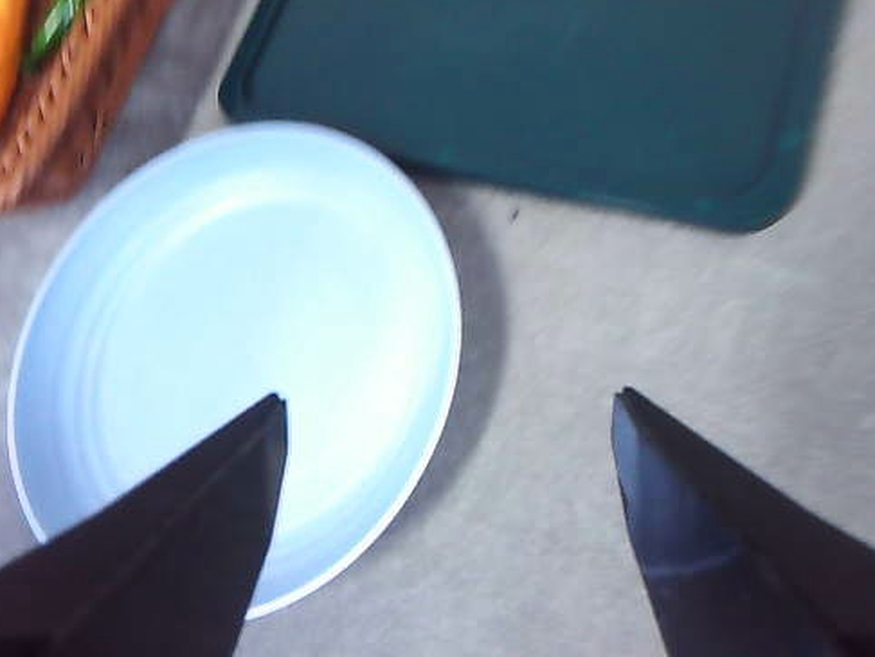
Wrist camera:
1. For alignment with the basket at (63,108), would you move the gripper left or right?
Left.
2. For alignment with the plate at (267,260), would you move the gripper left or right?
Left.
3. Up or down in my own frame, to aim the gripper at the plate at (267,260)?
Down.
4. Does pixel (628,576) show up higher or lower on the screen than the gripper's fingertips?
Lower.
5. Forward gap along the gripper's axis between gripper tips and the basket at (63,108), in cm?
Approx. 24.5 centimeters.
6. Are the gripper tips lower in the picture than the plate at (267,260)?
Yes.
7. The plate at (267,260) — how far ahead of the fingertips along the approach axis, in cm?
Approx. 22.7 centimeters.
